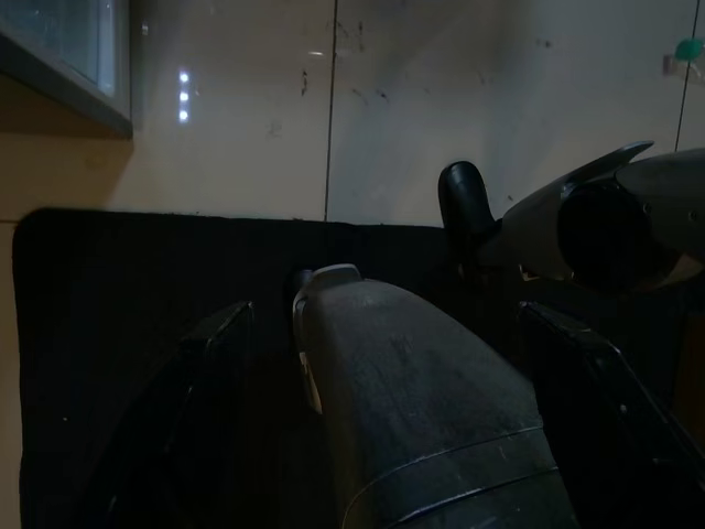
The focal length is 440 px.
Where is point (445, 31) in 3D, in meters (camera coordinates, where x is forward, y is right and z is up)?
(0.592, 0.126, 0.321)

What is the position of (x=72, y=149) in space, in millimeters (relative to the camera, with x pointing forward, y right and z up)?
(527, -338, 144)

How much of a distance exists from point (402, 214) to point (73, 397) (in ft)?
1.657

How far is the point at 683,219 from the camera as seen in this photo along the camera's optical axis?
0.843 ft

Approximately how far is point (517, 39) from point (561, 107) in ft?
0.389

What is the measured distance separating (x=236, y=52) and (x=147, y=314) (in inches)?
13.97

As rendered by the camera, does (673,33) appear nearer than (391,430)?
No

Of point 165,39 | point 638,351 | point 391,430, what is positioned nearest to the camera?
point 391,430

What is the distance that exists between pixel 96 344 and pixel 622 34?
86.2 centimetres

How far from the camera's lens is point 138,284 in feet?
1.875

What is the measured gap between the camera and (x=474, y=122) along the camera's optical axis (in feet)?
2.041

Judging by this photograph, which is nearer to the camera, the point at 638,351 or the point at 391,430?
the point at 391,430

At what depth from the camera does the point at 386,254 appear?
2.054 feet

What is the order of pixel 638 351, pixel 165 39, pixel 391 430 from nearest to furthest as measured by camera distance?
1. pixel 391 430
2. pixel 165 39
3. pixel 638 351

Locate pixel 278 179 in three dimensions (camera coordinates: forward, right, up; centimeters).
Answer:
(58.2, -9.8, 11.8)

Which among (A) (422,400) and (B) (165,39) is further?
(B) (165,39)

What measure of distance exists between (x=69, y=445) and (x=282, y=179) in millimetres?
455

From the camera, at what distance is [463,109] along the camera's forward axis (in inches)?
24.23

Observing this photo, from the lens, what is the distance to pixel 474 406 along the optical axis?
0.122 metres

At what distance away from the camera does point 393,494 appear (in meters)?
0.105

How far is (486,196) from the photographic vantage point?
619 mm

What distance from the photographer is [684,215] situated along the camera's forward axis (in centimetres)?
25.6

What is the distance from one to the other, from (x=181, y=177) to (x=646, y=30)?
0.704 meters
